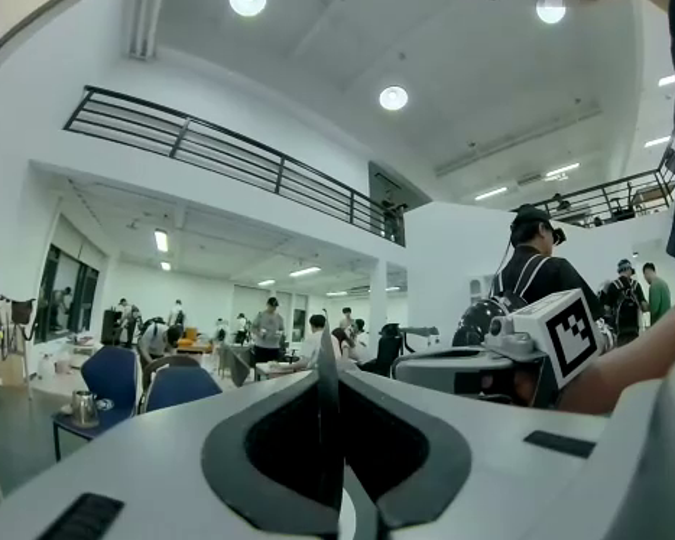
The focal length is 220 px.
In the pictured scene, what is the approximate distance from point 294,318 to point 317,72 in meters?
7.618

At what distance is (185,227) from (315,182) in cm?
260.2

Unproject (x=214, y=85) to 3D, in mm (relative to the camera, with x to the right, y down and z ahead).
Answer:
(-2186, -3339, 2867)

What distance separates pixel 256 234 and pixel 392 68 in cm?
466.3

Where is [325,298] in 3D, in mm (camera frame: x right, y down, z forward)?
(-442, 1089, 8334)

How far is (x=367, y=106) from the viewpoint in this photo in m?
4.670

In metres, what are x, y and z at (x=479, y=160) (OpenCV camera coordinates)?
(4.652, -3.528, 6.004)

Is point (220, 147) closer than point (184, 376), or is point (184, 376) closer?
point (184, 376)

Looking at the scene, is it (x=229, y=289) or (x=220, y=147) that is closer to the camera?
(x=220, y=147)

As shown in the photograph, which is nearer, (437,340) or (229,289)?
(437,340)

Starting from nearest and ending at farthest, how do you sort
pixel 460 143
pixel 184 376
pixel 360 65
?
1. pixel 184 376
2. pixel 360 65
3. pixel 460 143

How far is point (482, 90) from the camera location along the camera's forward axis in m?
3.789

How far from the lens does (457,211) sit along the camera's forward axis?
14.308 ft

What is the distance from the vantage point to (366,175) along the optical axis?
17.438ft

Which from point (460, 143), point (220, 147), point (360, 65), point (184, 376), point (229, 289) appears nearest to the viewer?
point (184, 376)

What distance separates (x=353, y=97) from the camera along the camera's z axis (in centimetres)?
443.5

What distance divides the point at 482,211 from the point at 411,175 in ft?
9.420

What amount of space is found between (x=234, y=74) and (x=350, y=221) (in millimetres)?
3747

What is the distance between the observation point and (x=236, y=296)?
7266mm

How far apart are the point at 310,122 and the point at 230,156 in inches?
90.64

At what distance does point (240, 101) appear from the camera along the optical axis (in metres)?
3.194

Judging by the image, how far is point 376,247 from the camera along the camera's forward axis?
15.135ft

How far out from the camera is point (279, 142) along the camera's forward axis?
12.000 ft
